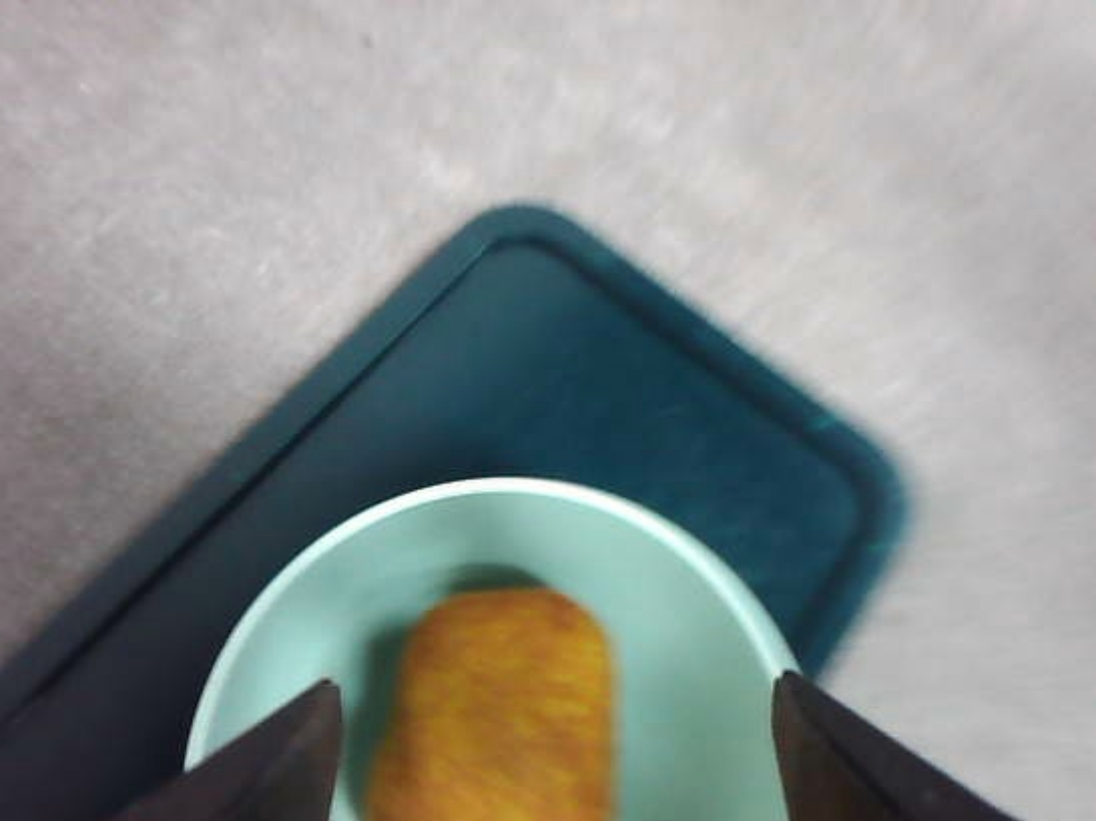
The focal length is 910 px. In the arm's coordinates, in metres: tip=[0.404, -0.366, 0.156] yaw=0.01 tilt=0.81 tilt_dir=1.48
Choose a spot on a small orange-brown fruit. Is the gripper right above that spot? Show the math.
Small orange-brown fruit: at (492, 749)
Spot straight below the gripper: (531, 776)
Offset right in the image: about -0.008 m
Offset up in the image: about 0.005 m
Image right, in the arm's axes = (cos(yaw), sin(yaw)) = (cos(0.01), sin(0.01)) = (1.000, 0.010)
Image up, in the arm's axes = (-sin(yaw), cos(yaw)) = (-0.010, 1.000)
Move = offset right * image right + offset up * image up = -0.008 * (1.000, 0.010) + 0.005 * (-0.010, 1.000) = (-0.008, 0.005) m
New position = tip + move = (0.404, -0.366) + (-0.008, 0.005) = (0.396, -0.361) m
Distance to move = sqrt((-0.008)^2 + 0.005^2) = 0.009 m
Lined up (within 0.02 m)? 0.009 < 0.02, so yes
